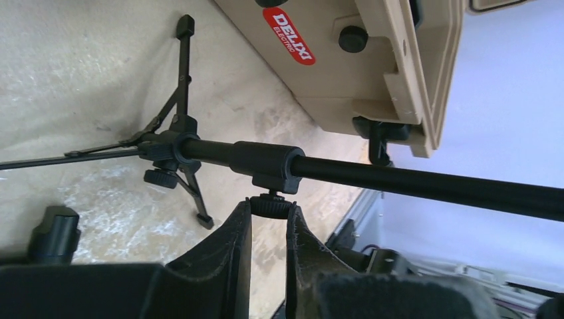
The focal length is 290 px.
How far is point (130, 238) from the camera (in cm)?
23.7
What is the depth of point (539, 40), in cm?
47.8
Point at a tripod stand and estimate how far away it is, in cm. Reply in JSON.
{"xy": [174, 142], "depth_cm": 18.3}
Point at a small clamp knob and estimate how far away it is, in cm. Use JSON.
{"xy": [269, 204], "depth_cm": 13.3}
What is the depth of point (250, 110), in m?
0.335
